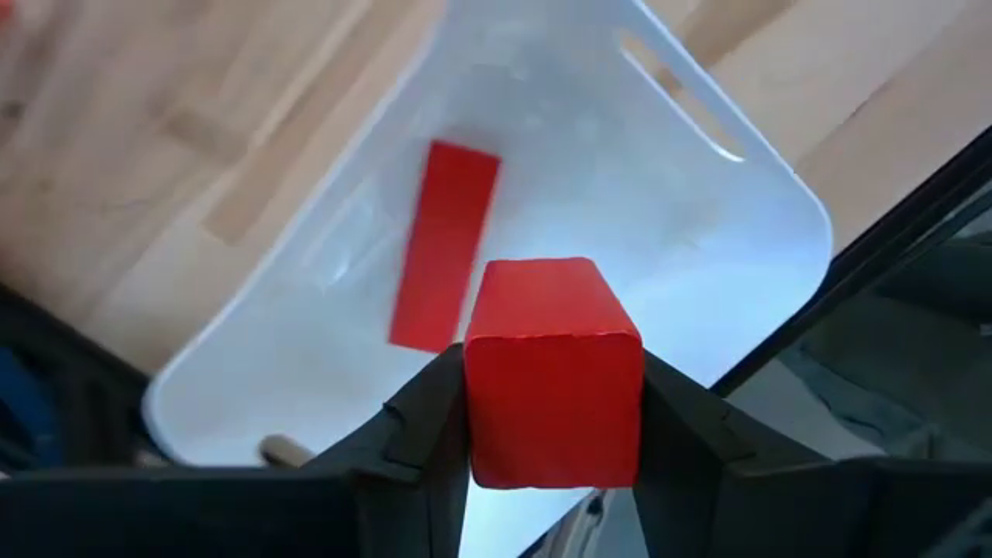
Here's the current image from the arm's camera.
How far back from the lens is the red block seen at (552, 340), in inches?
The camera is 3.2in from the red block seen at (552, 340).
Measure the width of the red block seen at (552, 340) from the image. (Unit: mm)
About 29mm, judging by the image.
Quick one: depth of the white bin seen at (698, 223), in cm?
The white bin seen at (698, 223) sits about 23.2cm away.
